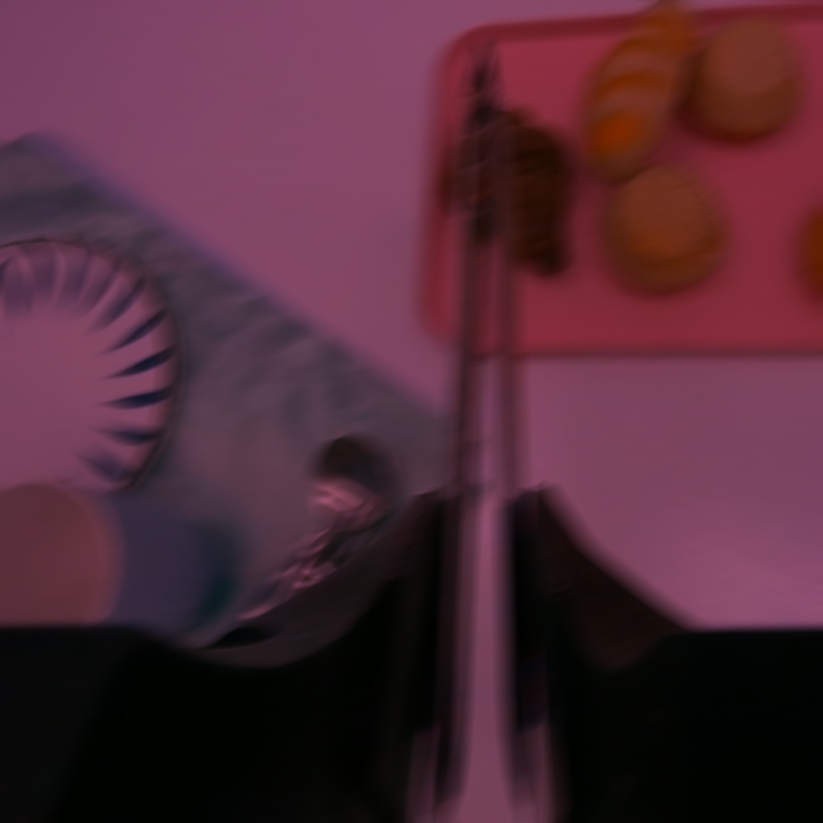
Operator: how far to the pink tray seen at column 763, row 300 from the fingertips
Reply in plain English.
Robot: The distance from the fingertips to the pink tray seen at column 763, row 300 is 27.1 centimeters.
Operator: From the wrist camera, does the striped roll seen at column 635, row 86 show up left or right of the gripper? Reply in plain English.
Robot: Horizontally, the striped roll seen at column 635, row 86 is offset from the gripper to the right.
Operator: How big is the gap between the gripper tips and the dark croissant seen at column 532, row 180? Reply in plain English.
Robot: From the end effector fingertips to the dark croissant seen at column 532, row 180 it is 25.2 centimeters.
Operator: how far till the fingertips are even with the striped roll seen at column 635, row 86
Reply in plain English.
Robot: The forward offset of the striped roll seen at column 635, row 86 from the gripper's fingertips along the gripper's axis is 26.7 centimeters.
